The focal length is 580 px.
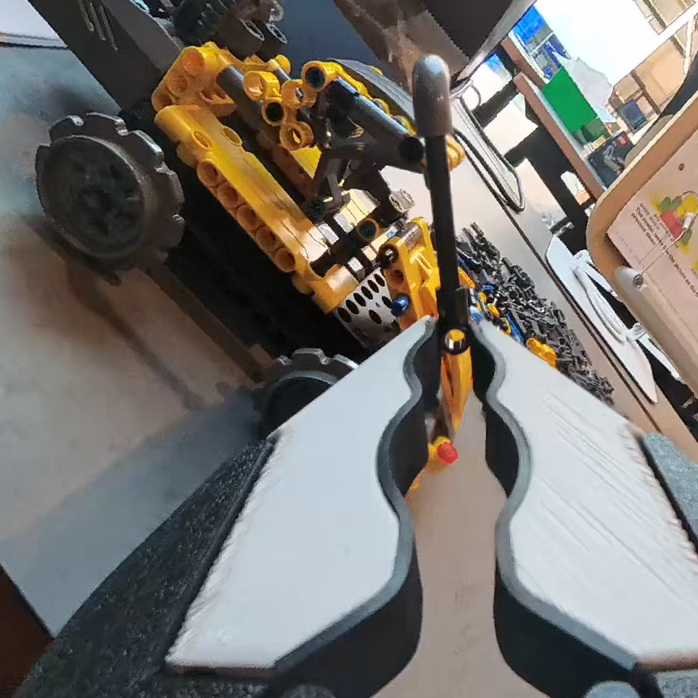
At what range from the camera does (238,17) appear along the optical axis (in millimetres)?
191

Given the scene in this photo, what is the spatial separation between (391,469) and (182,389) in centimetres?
10.4

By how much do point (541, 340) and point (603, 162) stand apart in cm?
168.7

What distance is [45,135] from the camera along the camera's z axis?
205mm

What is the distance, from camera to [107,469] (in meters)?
0.15

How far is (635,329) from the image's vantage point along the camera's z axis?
28.66 inches

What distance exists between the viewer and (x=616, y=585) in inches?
2.56

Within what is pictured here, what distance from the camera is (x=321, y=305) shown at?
0.624 feet

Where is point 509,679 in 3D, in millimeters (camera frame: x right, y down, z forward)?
(60, 120, 197)

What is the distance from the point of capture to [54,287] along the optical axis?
0.568ft

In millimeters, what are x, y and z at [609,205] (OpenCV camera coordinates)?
(252, -135, 524)

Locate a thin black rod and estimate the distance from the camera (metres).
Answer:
[440,217], 0.131 metres

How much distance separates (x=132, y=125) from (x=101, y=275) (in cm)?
4.4

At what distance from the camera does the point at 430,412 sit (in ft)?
0.63
